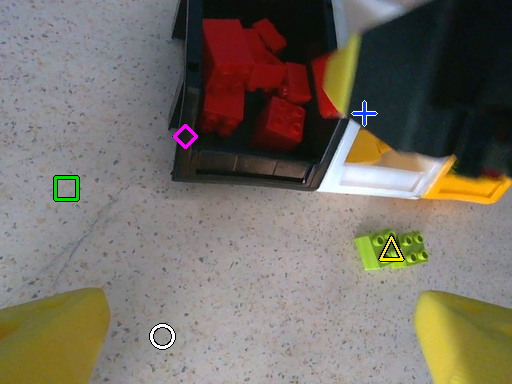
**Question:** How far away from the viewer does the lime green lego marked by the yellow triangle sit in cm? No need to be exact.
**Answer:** approximately 29 centimetres

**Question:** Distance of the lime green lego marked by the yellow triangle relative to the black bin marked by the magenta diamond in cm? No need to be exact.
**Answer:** approximately 21 centimetres

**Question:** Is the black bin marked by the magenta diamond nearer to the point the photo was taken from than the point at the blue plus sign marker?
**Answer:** no

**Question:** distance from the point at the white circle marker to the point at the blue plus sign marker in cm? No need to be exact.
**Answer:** approximately 19 centimetres

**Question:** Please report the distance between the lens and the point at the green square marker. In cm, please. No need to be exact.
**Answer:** approximately 21 centimetres

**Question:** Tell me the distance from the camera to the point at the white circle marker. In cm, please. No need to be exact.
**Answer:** approximately 21 centimetres

